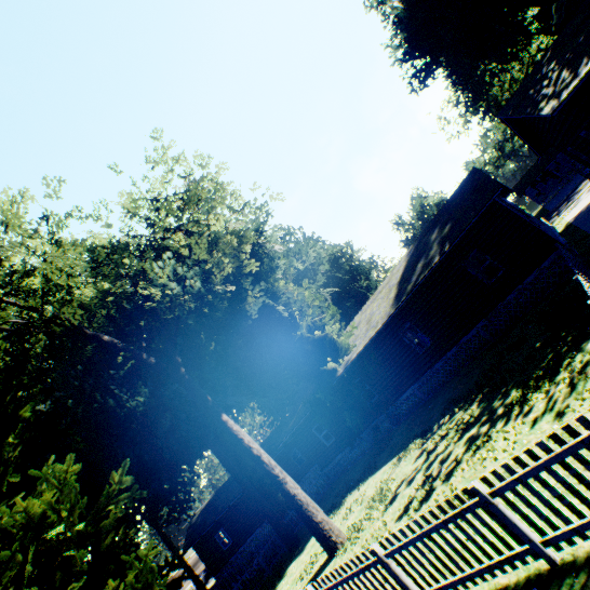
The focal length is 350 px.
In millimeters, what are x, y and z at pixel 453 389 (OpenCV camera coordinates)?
(7458, 4481, 16184)

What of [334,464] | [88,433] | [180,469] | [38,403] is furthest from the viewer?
[334,464]

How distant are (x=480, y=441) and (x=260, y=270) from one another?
18.8 meters

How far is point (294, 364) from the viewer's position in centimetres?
2265

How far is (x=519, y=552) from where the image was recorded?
4.77m

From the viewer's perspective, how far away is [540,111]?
10.5 metres

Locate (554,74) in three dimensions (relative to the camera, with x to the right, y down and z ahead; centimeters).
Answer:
(856, -726, 1142)

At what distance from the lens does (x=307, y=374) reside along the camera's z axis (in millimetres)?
22111

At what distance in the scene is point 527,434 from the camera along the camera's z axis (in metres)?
7.60

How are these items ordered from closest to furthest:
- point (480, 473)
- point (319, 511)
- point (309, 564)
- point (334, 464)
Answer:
point (480, 473)
point (319, 511)
point (309, 564)
point (334, 464)

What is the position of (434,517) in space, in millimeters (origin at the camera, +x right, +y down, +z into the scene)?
(2214, 3522, 5415)

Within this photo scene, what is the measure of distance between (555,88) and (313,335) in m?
16.6

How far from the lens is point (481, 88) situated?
33.9 metres

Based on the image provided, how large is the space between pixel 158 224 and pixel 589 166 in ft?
74.4

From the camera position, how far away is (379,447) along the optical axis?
1989 centimetres

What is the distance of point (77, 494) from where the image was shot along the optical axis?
32.1ft

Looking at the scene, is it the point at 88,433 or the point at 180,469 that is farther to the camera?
the point at 180,469

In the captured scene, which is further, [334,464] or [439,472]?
[334,464]

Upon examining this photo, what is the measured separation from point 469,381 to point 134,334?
785 inches

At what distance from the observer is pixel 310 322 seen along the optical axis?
2285 centimetres

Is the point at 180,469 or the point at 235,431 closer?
the point at 235,431

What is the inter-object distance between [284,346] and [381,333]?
258 inches

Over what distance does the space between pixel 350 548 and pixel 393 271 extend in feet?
52.9
